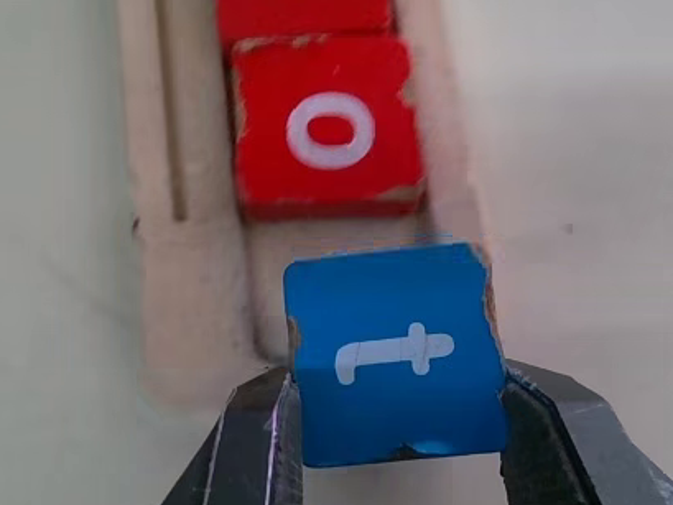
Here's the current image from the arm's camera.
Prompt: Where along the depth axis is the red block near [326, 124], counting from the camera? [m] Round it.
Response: 0.12

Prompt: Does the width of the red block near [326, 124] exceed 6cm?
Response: No

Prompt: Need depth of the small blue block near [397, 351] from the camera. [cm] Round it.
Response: 9

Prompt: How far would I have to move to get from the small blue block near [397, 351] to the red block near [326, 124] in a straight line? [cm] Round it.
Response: 5

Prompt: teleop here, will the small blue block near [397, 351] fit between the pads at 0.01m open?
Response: No

